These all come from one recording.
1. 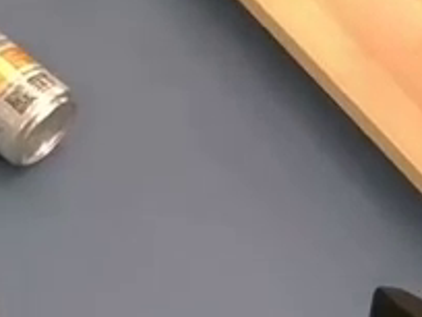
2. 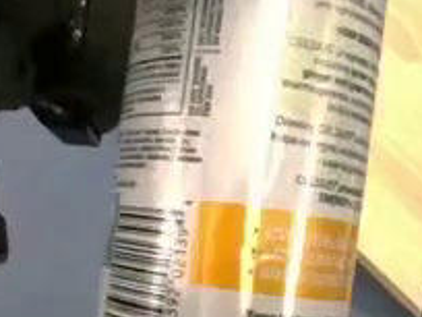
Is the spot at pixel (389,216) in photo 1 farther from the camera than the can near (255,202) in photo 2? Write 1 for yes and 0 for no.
1
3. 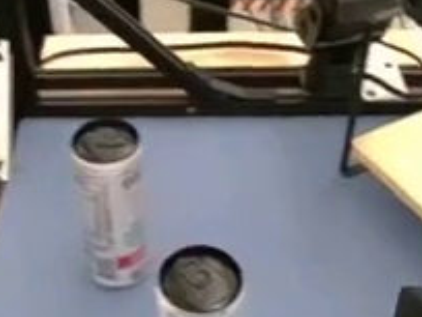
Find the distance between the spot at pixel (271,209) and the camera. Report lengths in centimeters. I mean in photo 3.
67.7 centimeters
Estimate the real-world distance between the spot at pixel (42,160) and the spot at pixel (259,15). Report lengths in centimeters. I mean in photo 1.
19.0 centimeters
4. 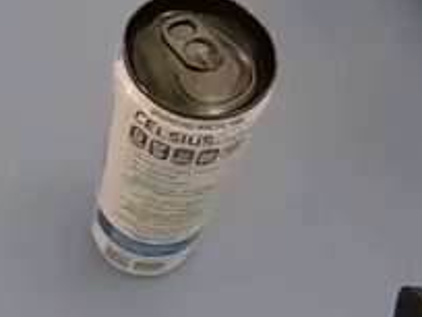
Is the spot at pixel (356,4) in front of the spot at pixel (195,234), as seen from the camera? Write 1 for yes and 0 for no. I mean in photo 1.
0
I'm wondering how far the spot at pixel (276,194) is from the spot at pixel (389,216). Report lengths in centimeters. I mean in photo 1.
8.3 centimeters
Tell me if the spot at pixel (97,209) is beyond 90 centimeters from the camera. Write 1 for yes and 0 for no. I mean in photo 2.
0
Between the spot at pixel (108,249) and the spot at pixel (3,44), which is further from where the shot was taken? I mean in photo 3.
The spot at pixel (3,44)
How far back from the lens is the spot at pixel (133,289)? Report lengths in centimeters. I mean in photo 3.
59.9 centimeters
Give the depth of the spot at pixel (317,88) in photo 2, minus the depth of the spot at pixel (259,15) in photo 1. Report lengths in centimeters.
-35.3 centimeters
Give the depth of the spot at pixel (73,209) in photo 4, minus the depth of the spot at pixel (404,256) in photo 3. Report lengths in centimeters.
-28.2 centimeters
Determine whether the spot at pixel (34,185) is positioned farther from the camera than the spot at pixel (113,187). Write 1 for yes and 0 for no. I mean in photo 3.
1
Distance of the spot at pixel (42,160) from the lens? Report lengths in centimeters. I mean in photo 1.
41.7 centimeters
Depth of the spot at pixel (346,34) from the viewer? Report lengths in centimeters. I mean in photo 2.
14.4 centimeters
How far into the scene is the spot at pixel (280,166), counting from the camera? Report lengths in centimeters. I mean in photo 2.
13.9 centimeters
